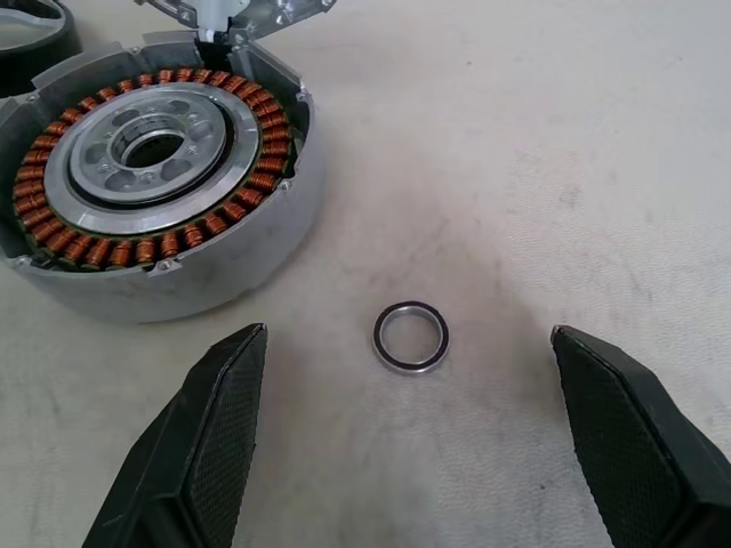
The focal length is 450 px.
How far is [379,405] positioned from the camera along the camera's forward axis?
10.2cm

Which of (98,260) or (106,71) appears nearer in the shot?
(98,260)

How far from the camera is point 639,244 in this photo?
12.4 centimetres

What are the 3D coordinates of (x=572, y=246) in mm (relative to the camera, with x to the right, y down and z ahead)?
(59, -7, 125)

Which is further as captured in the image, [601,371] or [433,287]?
[433,287]

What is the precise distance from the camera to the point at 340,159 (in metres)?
0.146

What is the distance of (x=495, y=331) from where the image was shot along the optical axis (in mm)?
111

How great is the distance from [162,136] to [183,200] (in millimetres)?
29

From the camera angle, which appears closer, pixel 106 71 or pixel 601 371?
pixel 601 371

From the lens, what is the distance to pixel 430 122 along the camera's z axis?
0.155m

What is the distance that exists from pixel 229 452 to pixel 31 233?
0.259ft

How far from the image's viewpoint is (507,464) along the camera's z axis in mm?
94

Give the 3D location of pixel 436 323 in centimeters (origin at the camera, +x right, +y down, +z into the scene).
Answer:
(1.8, 1.3, 11.0)

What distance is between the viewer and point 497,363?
0.349 feet

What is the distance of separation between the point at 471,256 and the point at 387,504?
0.216 feet

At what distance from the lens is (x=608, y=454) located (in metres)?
0.077

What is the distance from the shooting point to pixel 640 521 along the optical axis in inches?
2.68

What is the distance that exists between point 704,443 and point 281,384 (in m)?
0.080

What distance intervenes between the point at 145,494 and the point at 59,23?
185 millimetres

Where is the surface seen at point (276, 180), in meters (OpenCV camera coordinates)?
(-0.022, -0.023, 0.114)

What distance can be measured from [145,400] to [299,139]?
0.258 ft
